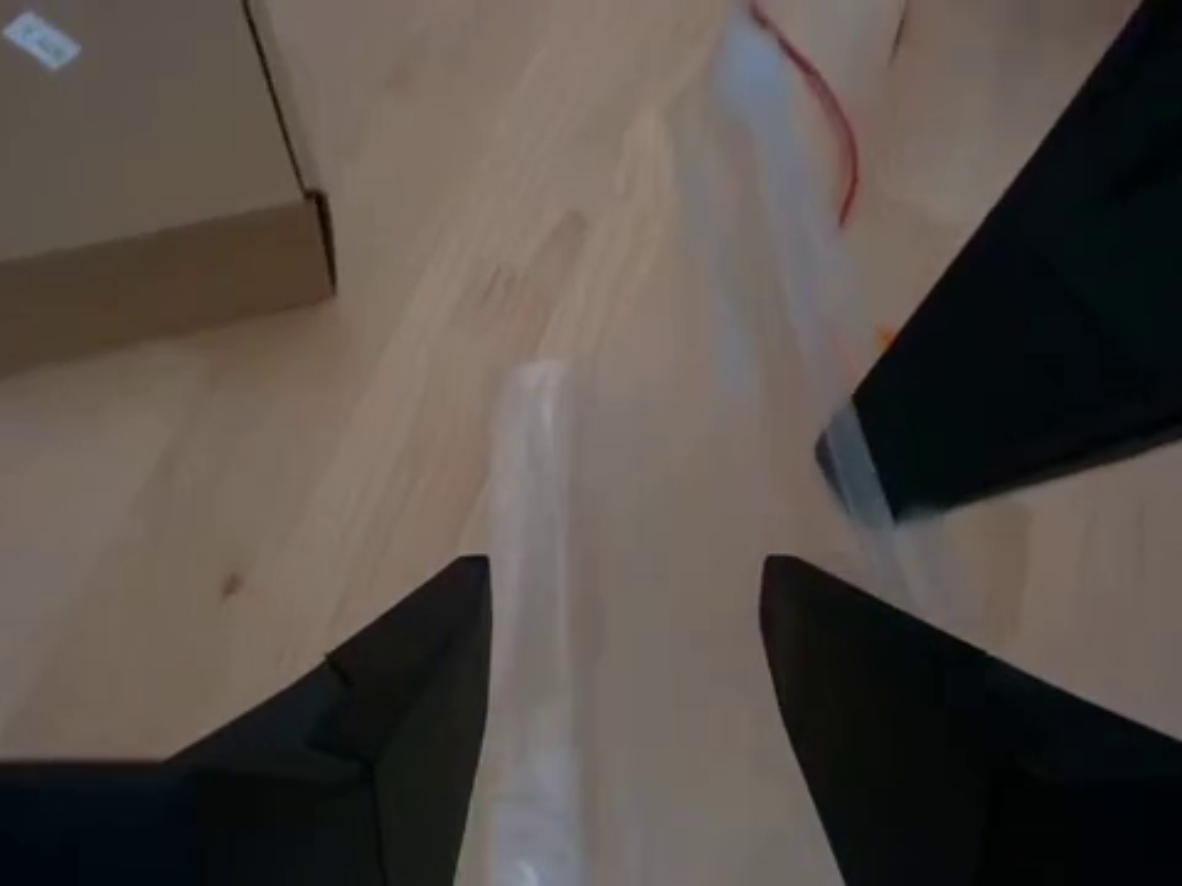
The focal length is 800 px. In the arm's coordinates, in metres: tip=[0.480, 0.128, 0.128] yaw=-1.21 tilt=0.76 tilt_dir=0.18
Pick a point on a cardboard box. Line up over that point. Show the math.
Cardboard box: at (77, 198)
Going straight down, the gripper lands at: (522, 683)
Offset right in the image ≈ -0.115 m
Offset up in the image ≈ 0.101 m
Image right, in the arm's axes = (cos(yaw), sin(yaw)) = (cos(-1.21), sin(-1.21)) = (0.353, -0.936)
Image up, in the arm's axes = (-sin(yaw), cos(yaw)) = (0.936, 0.353)
Move = offset right · image right + offset up · image up = -0.115 · (0.353, -0.936) + 0.101 · (0.936, 0.353) = (0.054, 0.143) m
New position = tip + move = (0.480, 0.128) + (0.054, 0.143) = (0.534, 0.271) m
Distance to move = √(0.054² + 0.143²) = 0.153 m
Already lined up (within 0.02 m)? 0.153 ≥ 0.02, so no
